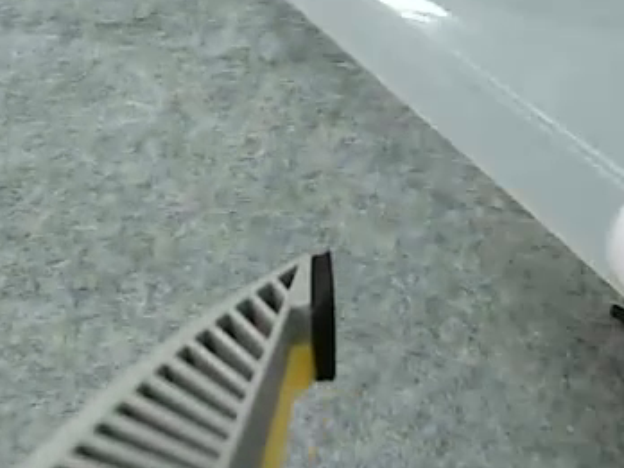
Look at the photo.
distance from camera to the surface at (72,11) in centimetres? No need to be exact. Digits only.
28

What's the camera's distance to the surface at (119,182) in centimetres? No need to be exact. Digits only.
26

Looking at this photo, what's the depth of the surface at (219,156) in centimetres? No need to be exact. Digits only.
26

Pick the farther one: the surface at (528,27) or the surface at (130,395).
surface at (528,27)

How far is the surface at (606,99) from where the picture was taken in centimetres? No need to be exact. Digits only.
23

